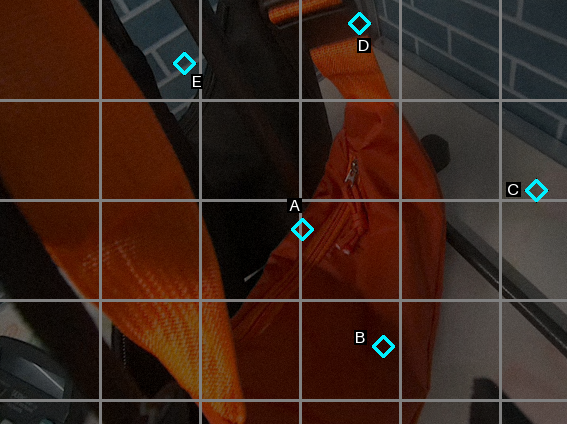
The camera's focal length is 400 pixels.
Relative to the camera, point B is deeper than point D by 7 cm.
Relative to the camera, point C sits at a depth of 35 cm.
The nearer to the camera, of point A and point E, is point A.
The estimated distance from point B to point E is 38 cm.
